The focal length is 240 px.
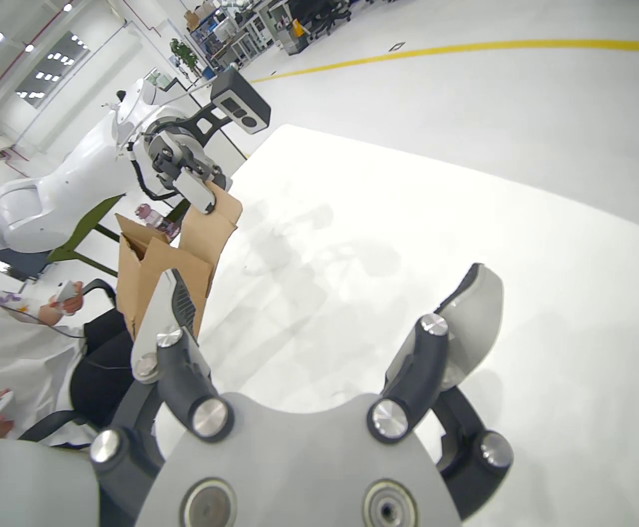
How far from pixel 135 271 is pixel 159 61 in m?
5.656

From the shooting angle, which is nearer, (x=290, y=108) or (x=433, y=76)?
(x=433, y=76)

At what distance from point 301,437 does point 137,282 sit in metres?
0.263

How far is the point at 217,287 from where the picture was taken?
459 millimetres

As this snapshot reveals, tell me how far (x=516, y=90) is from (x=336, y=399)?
1.651 metres

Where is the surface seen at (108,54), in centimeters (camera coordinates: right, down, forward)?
(-355.5, -325.3, 364.5)

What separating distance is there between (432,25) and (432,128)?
152.9 cm

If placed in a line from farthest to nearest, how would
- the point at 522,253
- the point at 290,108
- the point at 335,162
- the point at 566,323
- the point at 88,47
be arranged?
the point at 88,47 > the point at 290,108 > the point at 335,162 > the point at 522,253 > the point at 566,323

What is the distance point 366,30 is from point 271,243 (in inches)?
128.05

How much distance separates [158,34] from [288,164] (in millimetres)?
5150

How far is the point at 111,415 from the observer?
1.960ft

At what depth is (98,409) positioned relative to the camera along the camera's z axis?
22.79 inches

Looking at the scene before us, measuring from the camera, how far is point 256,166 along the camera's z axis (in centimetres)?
63.2

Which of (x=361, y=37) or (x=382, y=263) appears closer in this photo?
(x=382, y=263)

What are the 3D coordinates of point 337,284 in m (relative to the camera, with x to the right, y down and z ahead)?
(0.027, 0.049, 0.315)

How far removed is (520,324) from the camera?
0.189 meters

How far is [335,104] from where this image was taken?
6.621 ft

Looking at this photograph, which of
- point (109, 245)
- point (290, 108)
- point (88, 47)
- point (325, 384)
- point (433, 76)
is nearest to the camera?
point (325, 384)

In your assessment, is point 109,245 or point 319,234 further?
point 109,245

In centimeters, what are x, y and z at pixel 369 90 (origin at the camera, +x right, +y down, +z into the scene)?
(41.8, -125.9, 187.8)

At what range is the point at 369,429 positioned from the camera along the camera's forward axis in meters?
0.054

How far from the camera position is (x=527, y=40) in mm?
1292

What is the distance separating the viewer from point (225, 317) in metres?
0.403
